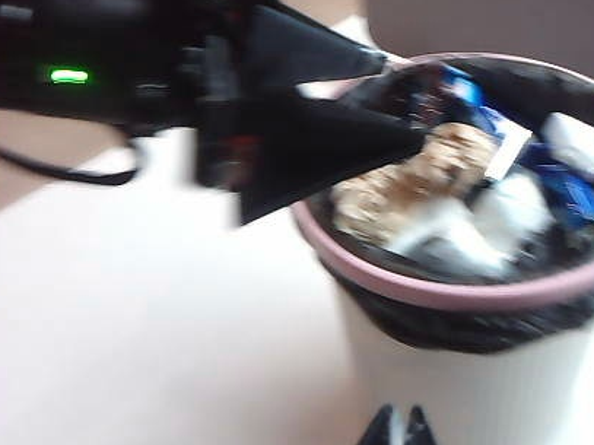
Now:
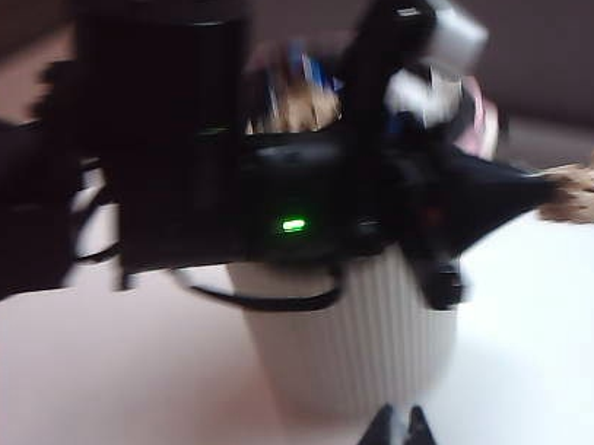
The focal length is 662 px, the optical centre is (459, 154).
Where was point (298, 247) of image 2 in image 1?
moved
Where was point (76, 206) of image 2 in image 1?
moved
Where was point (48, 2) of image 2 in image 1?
out of view
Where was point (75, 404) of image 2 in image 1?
[166, 396]
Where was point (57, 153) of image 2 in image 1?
moved
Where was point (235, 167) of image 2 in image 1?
moved
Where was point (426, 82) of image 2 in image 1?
out of view
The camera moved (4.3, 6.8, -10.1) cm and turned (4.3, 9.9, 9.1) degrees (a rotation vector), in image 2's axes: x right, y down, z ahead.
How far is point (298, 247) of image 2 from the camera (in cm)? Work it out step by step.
Match in image 1: it moved, so can't triangulate
Estimated depth ~ 28.3 cm
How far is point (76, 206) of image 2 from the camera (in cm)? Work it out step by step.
Match in image 1: it moved, so can't triangulate
Estimated depth ~ 25.1 cm
